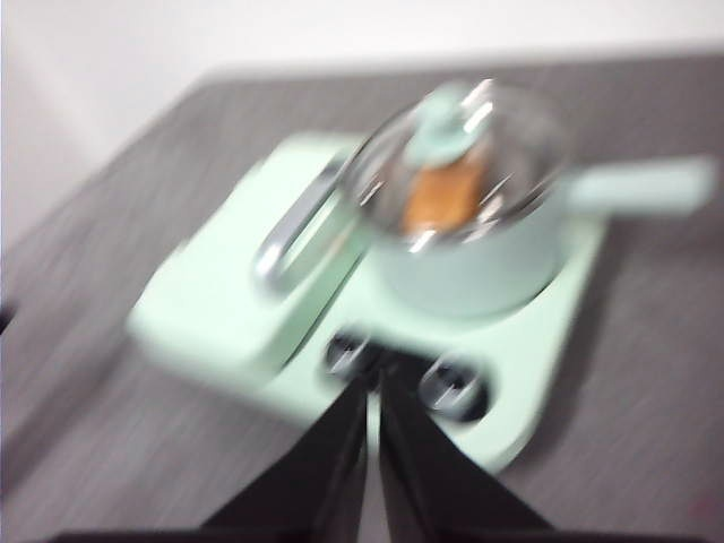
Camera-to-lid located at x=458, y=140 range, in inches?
Close to 13.4 inches.
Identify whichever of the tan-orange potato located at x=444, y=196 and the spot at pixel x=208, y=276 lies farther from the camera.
It would be the spot at pixel x=208, y=276.
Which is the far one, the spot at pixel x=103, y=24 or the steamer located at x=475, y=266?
I think the spot at pixel x=103, y=24.
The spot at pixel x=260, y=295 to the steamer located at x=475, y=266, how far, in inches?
Around 7.0 inches, point to point.
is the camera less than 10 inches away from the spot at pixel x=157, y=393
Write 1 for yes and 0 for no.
0
